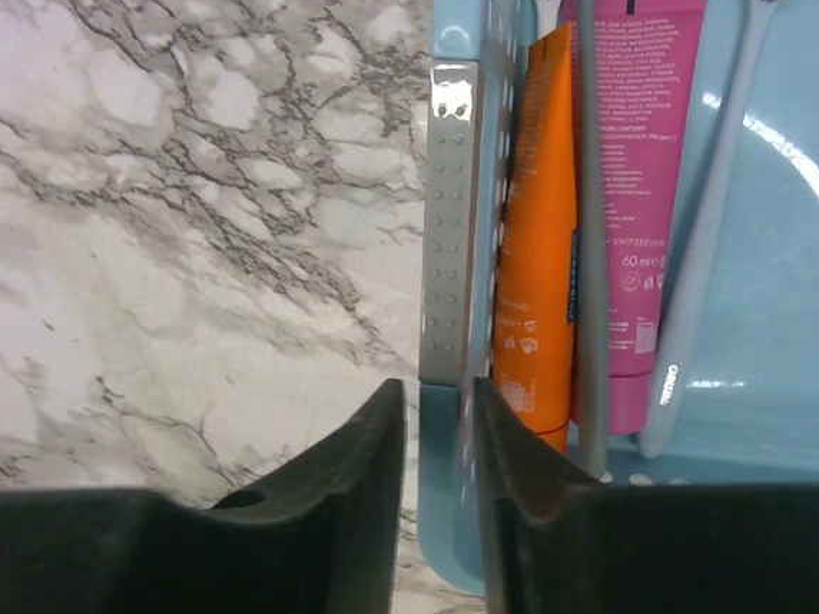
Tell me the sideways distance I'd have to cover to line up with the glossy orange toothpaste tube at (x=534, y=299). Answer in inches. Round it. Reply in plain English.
That's 1 inch right.
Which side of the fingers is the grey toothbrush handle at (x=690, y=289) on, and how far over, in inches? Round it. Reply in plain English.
Maybe 4 inches right.
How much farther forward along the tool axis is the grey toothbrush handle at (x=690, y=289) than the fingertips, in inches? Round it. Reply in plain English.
2 inches ahead.
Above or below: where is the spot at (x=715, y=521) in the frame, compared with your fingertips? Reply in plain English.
In the frame, the spot at (x=715, y=521) is below the fingertips.
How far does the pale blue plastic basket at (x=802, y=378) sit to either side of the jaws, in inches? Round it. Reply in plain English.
Maybe 5 inches right.
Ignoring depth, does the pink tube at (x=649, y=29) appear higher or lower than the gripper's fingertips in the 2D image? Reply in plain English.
The pink tube at (x=649, y=29) is higher in the 2D image.
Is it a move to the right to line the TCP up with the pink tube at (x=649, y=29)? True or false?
true
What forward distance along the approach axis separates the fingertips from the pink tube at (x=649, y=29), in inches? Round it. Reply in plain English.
Estimated 4 inches.
